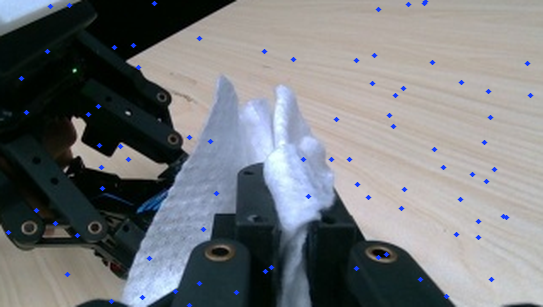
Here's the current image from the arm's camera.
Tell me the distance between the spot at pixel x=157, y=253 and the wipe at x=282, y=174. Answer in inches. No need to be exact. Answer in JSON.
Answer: {"value_in": 2}
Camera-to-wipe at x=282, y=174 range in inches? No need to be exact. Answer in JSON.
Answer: {"value_in": 4}
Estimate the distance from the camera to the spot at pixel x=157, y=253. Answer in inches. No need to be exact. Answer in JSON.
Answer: {"value_in": 4}
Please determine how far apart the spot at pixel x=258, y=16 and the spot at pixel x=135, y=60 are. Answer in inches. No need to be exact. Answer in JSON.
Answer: {"value_in": 7}
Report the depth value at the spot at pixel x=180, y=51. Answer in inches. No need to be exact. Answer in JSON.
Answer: {"value_in": 19}
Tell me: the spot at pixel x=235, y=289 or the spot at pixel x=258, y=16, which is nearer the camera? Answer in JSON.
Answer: {"value": "spot at pixel x=235, y=289"}
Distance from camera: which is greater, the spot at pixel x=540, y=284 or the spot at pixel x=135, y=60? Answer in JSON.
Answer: {"value": "spot at pixel x=135, y=60"}
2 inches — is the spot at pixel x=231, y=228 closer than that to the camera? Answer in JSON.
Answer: {"value": false}
